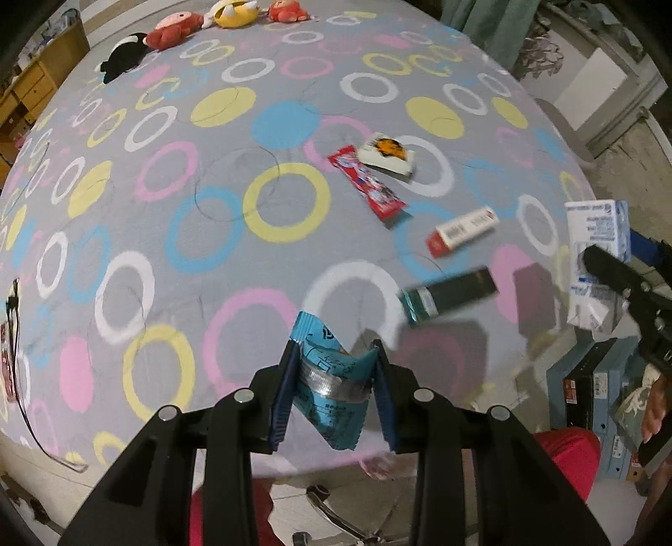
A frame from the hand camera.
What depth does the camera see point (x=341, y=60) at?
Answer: 37.9 centimetres
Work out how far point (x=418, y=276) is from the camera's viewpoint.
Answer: 27.1 centimetres
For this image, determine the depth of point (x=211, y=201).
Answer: 27.0 centimetres
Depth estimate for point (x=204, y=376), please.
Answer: 22.0 centimetres
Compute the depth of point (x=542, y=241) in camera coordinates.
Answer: 30.9 centimetres
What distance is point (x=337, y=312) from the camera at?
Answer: 25.1 centimetres
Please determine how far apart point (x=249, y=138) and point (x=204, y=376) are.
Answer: 30.0 centimetres
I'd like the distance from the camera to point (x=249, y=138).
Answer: 30.0 centimetres
